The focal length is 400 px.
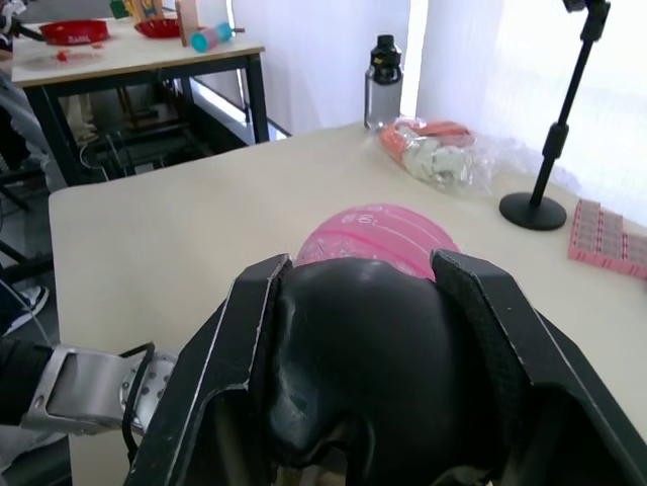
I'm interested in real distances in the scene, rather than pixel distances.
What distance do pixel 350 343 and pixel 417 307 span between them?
0.01m

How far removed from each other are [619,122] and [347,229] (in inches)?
23.23

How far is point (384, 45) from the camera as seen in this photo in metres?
0.82

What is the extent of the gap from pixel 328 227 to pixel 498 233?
345 millimetres

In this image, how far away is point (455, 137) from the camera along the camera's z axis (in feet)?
2.43

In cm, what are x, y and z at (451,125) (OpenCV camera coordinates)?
(24.8, -22.6, 77.8)

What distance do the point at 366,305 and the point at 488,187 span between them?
0.67 m

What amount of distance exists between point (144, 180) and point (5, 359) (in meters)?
0.54

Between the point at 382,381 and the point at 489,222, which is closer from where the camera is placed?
the point at 382,381

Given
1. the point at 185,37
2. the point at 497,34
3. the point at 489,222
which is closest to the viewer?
the point at 489,222

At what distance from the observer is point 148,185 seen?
742 mm

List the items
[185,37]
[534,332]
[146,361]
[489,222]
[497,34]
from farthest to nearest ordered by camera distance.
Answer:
[185,37] → [497,34] → [489,222] → [146,361] → [534,332]

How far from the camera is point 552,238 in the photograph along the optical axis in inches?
22.77

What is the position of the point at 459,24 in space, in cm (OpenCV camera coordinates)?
(29.4, -47.3, 86.3)

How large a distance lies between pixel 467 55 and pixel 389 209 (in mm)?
689

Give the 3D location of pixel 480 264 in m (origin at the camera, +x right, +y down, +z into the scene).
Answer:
(0.031, 0.005, 0.078)

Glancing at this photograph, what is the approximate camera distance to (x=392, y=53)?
2.677 ft

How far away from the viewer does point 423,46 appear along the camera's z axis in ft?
3.19

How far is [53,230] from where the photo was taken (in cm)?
62.2

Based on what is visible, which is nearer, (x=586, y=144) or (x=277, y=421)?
(x=277, y=421)

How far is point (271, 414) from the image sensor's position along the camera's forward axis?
0.204 ft

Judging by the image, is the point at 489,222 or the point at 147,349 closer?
the point at 147,349

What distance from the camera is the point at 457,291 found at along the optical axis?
7.8cm
